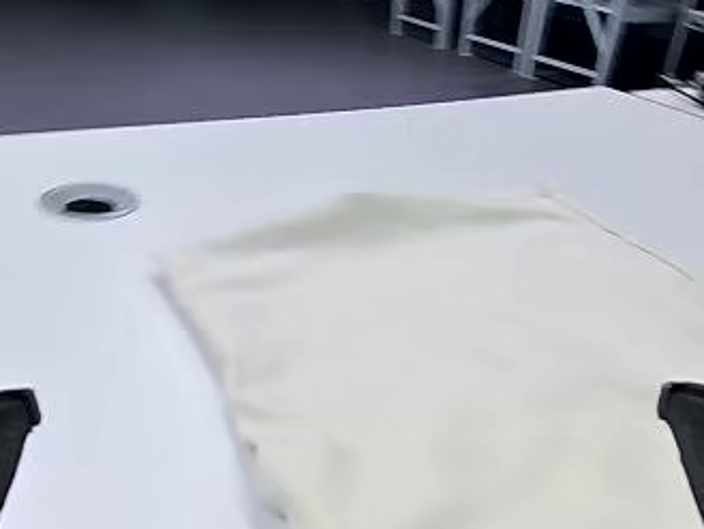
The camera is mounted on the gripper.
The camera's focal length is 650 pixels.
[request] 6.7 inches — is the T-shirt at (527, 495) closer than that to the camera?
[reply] No.
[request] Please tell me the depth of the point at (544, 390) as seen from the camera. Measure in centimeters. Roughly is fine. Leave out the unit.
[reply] 30
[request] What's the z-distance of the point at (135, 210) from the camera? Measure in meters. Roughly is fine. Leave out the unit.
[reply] 0.44
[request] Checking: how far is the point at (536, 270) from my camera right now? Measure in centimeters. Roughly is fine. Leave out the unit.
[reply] 42
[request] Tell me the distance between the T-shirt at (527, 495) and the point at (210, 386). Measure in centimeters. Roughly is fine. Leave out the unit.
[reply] 14
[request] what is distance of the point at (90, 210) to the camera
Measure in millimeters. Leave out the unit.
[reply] 433
